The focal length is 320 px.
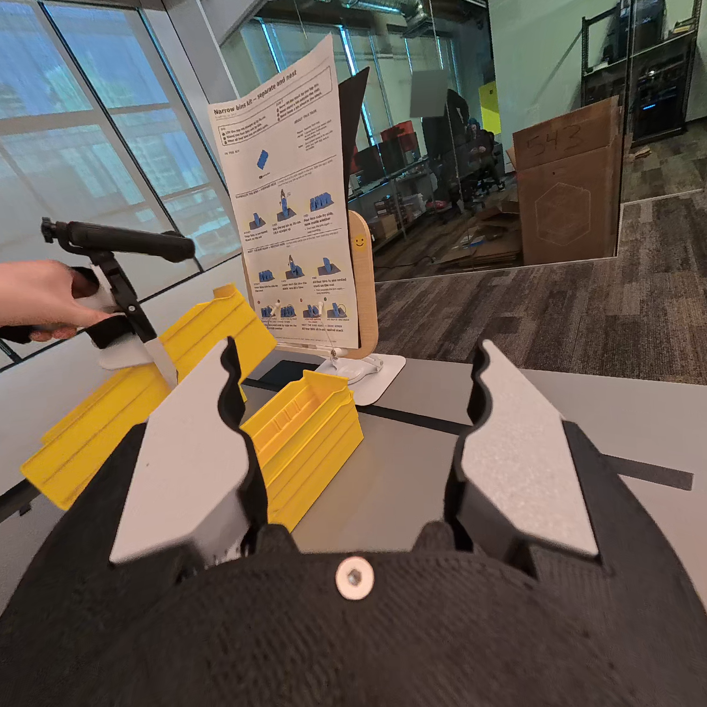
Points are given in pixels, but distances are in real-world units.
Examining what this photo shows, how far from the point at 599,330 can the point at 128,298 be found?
1.998 meters

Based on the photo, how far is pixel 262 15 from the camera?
11.537ft

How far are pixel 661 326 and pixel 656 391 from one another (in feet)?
5.000

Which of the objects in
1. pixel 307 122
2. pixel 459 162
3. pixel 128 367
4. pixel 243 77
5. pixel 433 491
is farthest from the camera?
pixel 459 162

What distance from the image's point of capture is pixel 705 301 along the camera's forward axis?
5.044ft

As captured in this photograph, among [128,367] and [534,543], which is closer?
[534,543]

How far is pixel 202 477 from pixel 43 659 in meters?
0.032

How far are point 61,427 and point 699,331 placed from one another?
7.067 feet

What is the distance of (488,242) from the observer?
2.964 meters

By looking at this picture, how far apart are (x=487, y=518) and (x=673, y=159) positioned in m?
5.450

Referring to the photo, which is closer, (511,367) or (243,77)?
(511,367)

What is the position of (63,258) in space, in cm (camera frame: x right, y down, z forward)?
(-220.7, -71.6, 248.8)

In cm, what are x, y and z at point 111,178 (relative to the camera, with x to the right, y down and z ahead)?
(-199.1, -142.9, 268.4)

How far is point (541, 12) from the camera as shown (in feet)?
15.436

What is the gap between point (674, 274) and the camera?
71.41 inches

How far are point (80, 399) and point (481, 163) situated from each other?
5.664 m

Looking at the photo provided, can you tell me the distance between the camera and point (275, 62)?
376.1 cm

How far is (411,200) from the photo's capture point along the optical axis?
16.132ft

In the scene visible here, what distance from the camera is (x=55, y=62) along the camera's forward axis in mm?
2403

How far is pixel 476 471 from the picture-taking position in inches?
2.78

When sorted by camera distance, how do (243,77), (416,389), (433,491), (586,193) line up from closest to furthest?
(433,491) < (416,389) < (586,193) < (243,77)

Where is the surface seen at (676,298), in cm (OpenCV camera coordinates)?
(169.8, -28.4, 163.6)

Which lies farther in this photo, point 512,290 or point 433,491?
point 512,290
